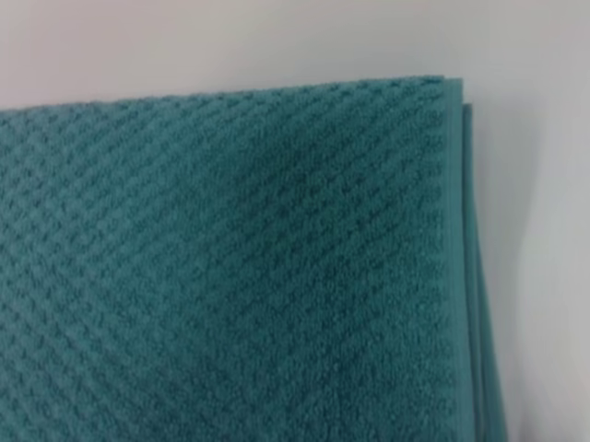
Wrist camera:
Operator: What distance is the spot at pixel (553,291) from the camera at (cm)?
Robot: Close to 20.5 centimetres.
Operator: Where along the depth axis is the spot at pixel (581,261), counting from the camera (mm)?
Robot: Roughly 206 millimetres.
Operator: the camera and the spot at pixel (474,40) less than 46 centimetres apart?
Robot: Yes
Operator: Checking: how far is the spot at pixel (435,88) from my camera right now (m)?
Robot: Close to 0.207 metres.
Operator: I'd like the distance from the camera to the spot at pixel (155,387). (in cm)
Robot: 19.8 centimetres, roughly.
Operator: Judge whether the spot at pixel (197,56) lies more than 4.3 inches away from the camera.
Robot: Yes
